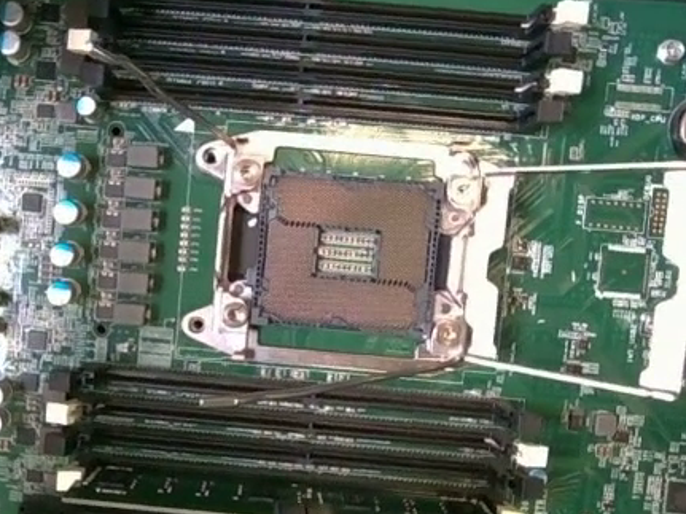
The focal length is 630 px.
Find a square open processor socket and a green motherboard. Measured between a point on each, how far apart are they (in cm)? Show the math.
Square open processor socket: pixel (335, 244), depth: about 20.9 cm
Green motherboard: pixel (608, 269), depth: about 20.7 cm
Difference across the image: about 9.1 cm
Depth difference = 20.9 - 20.7 = 0.2 cm
Distance = sqrt(difference across the image^2 + depth difference^2) = sqrt(9.1^2 + 0.2^2) = 9.1 cm
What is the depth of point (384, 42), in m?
0.202
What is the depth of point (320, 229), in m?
0.209
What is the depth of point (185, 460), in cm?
21.6
